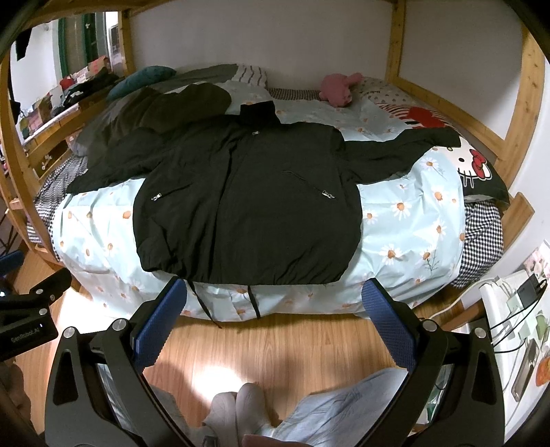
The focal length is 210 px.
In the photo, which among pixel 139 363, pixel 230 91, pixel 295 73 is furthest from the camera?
pixel 295 73

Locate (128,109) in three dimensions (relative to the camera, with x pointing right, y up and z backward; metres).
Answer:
(-0.599, 0.472, -0.596)

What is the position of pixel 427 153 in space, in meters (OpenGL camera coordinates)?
(0.469, 0.229, -0.510)

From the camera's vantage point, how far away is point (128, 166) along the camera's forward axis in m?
0.514

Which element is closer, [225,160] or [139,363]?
[139,363]

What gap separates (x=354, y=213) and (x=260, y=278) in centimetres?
23.2

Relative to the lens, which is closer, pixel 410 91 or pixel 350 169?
pixel 350 169

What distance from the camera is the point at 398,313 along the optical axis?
0.078 metres

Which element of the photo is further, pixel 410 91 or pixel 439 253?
pixel 410 91

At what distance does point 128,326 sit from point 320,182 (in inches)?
18.06

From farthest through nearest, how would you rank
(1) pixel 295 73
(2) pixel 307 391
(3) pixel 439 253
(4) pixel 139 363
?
(1) pixel 295 73, (2) pixel 307 391, (3) pixel 439 253, (4) pixel 139 363

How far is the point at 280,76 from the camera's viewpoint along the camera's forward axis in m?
1.186

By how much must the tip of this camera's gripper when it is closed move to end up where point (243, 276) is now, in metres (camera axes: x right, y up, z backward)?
(-0.068, -0.061, -0.273)

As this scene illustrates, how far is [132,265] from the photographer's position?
1.367ft

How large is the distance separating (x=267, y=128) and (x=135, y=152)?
45.7cm

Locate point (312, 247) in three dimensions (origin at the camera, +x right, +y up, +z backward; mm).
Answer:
(67, -39, -397)

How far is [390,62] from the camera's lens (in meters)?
1.006

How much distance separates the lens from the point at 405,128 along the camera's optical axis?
0.643 metres

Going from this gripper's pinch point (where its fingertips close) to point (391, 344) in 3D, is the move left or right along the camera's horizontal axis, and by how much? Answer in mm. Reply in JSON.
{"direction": "right", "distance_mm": 51}

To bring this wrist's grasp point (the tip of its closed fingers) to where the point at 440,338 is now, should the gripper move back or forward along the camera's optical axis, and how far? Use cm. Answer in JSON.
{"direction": "back", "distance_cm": 7.3}

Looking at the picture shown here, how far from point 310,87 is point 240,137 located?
98.7cm

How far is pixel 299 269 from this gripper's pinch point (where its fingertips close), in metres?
0.272

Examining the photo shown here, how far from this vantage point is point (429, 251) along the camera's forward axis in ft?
1.324

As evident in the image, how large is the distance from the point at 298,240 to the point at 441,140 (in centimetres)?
64.5

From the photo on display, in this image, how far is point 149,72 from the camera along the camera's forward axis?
2.705 feet

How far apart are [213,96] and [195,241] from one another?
0.613 m

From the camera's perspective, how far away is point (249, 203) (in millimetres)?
429
